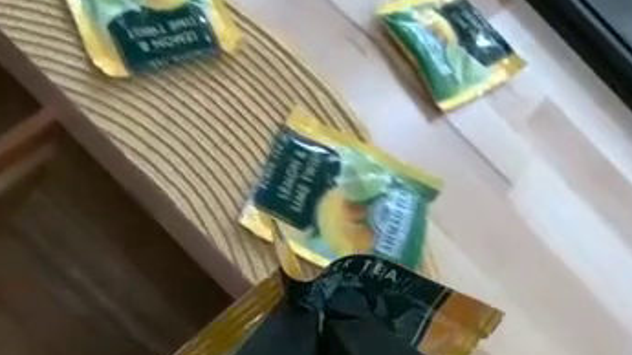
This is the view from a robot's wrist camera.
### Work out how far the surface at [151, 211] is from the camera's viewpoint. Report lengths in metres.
0.165 metres

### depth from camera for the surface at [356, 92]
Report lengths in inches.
11.5 inches

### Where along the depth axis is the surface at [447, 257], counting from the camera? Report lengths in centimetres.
27.3 centimetres

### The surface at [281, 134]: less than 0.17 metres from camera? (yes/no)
no

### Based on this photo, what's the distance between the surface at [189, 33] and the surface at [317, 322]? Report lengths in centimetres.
19.0 centimetres

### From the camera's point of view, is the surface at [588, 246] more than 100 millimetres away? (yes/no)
yes

